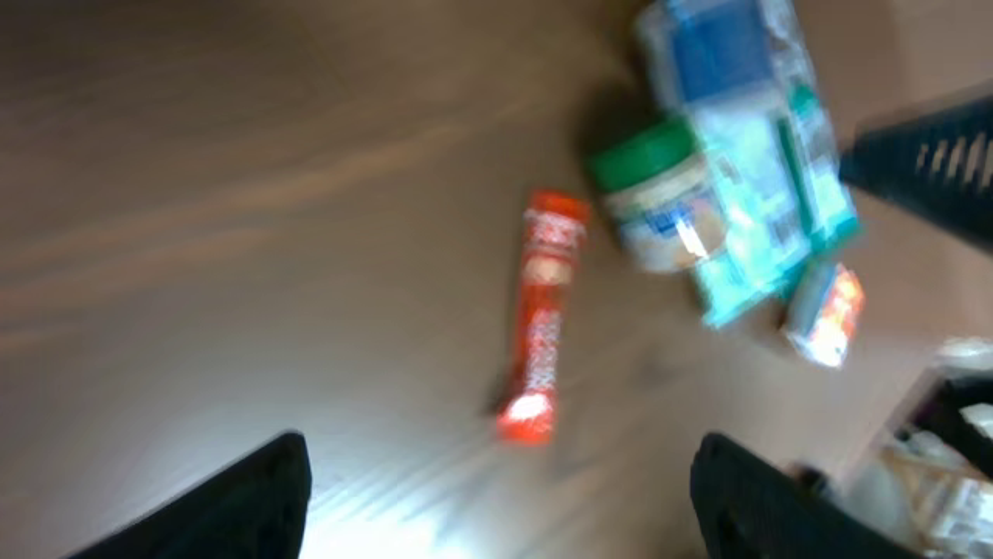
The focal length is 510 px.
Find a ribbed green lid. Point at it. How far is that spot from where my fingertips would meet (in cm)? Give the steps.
Where the fingertips would meet: pixel (495, 457), depth ≈ 9.5 cm
Ribbed green lid: pixel (660, 148), depth ≈ 29.0 cm
Forward = object depth - fingertip depth = 29.0 - 9.5 = 19.5 cm
Right of the fingertips ≈ 9.3 cm
Down from the fingertips ≈ -10.9 cm
Total distance = √(forward² + right² + down²) = √(19.5² + 9.3² + (-10.9)²) = 24.2 cm
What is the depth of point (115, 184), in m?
0.22
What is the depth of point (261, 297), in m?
0.25
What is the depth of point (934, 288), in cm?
57.9
